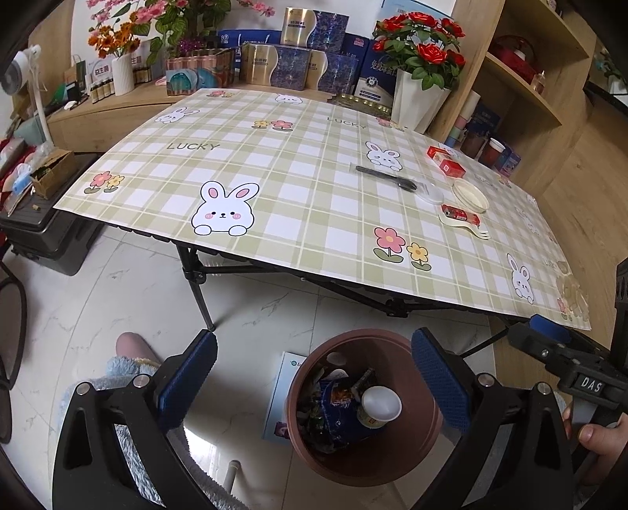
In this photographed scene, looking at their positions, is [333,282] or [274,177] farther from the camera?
[274,177]

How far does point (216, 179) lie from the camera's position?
0.288m

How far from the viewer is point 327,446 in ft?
1.194

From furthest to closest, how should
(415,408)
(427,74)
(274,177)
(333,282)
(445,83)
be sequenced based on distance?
(445,83)
(427,74)
(415,408)
(274,177)
(333,282)

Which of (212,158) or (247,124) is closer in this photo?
(212,158)

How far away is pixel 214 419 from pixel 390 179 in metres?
0.683

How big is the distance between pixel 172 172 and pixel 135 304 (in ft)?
1.870

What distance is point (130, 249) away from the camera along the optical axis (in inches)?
28.57

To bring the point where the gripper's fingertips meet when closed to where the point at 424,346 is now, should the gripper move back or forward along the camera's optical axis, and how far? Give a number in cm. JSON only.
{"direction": "back", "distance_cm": 3.9}

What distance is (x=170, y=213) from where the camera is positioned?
0.793 feet

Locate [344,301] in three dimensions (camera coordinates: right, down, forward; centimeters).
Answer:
(10.7, 13.5, 79.1)

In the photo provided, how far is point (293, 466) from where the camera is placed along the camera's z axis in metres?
0.459

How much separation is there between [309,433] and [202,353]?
1.334 ft

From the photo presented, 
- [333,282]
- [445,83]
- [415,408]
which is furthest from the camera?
[445,83]

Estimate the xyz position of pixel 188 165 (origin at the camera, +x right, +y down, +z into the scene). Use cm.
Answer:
(-17.9, -13.8, 29.7)

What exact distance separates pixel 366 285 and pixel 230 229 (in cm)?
15.3

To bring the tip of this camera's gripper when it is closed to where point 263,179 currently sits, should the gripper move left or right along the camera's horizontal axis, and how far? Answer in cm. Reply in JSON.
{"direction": "left", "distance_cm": 6.5}

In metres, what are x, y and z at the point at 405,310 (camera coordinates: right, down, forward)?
(0.184, 0.099, 0.447)

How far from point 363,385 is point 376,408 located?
0.194ft

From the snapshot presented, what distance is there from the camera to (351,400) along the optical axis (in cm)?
43.7

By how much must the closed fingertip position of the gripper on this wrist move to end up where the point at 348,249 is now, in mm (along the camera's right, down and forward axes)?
(39, -47, 129)

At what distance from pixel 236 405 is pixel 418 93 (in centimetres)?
100.8

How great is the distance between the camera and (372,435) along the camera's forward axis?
1.285 ft

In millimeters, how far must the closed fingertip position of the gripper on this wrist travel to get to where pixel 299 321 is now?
609

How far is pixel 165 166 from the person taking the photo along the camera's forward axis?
28.9 cm

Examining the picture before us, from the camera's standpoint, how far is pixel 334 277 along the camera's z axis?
23.5cm

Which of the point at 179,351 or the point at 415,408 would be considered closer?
the point at 415,408
